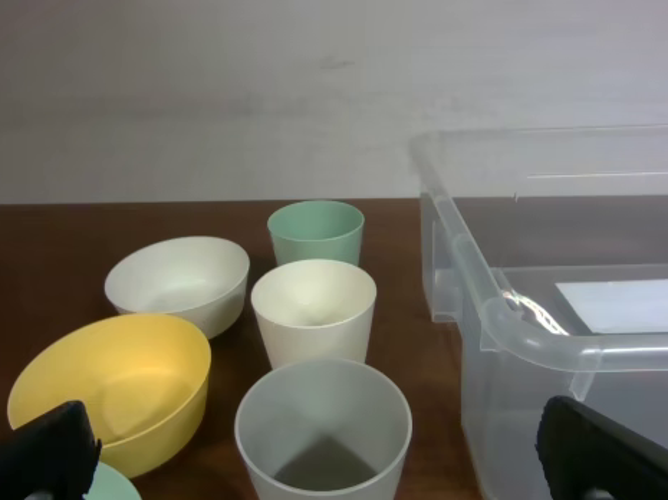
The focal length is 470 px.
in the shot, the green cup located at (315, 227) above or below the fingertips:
above
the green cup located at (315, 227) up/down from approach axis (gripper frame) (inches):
down: 3.3
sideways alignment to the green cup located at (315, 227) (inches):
left: 0.3
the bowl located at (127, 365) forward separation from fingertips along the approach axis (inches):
7.9
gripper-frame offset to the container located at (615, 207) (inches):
right: 10.2, down: 2.6 and forward: 12.6
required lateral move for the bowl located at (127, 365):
left
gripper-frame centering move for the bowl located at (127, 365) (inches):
left: 5.7 and down: 5.8
